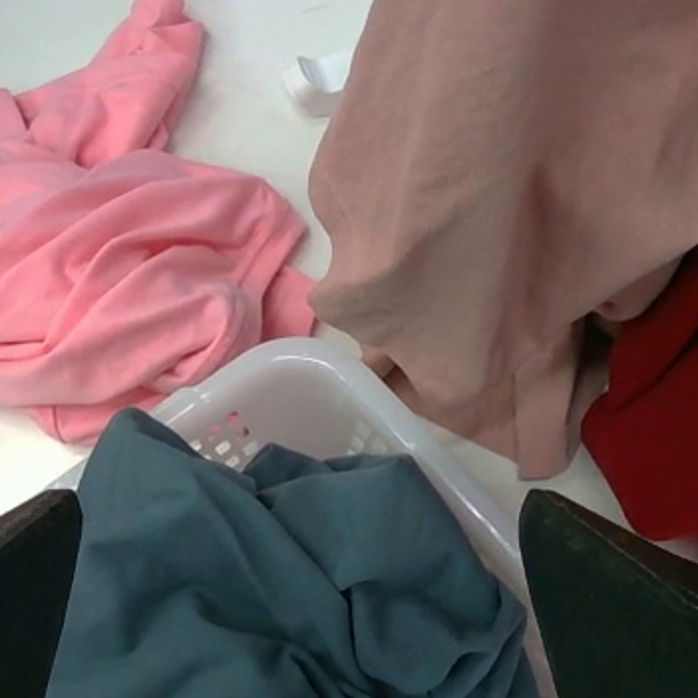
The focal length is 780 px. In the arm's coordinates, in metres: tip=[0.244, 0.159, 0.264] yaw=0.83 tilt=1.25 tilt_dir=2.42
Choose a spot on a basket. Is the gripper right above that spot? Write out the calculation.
Basket: at (301, 394)
Going straight down, the gripper lands at: (318, 605)
Offset right in the image ≈ -0.007 m
Offset up in the image ≈ 0.092 m
Image right, in the arm's axes = (cos(yaw), sin(yaw)) = (cos(0.83), sin(0.83)) = (0.675, 0.738)
Image up, in the arm's axes = (-sin(yaw), cos(yaw)) = (-0.738, 0.675)
Move = offset right * image right + offset up * image up = -0.007 * (0.675, 0.738) + 0.092 * (-0.738, 0.675) = (-0.073, 0.057) m
Goal = tip + move = (0.244, 0.159) + (-0.073, 0.057) = (0.171, 0.216) m
Length of the move = sqrt((-0.073)^2 + 0.057^2) = 0.093 m
Lined up (within 0.02 m)? 0.093 >= 0.02, so no
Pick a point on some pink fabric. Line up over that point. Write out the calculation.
Pink fabric: at (92, 269)
Going straight down, the gripper lands at: (318, 605)
Offset right in the image ≈ -0.109 m
Offset up in the image ≈ 0.166 m
Image right, in the arm's axes = (cos(yaw), sin(yaw)) = (cos(0.83), sin(0.83)) = (0.675, 0.738)
Image up, in the arm's axes = (-sin(yaw), cos(yaw)) = (-0.738, 0.675)
Move = offset right * image right + offset up * image up = -0.109 * (0.675, 0.738) + 0.166 * (-0.738, 0.675) = (-0.196, 0.032) m
Goal = tip + move = (0.244, 0.159) + (-0.196, 0.032) = (0.048, 0.191) m
Length of the move = sqrt((-0.196)^2 + 0.032^2) = 0.199 m
Lined up before moving (within 0.02 m)? 0.199 >= 0.02, so no
